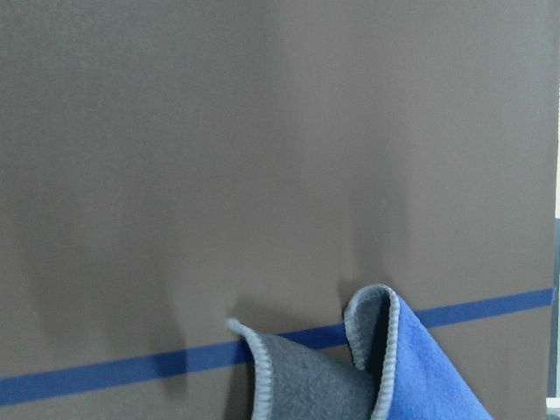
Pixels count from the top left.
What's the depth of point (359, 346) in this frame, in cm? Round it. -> Somewhere near 19cm.
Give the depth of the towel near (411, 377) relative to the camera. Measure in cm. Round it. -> 17cm.
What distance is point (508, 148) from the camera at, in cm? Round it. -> About 22cm.
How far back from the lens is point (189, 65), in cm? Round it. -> I'd estimate 16cm.
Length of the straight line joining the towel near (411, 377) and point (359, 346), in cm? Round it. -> Straight line: 3cm.
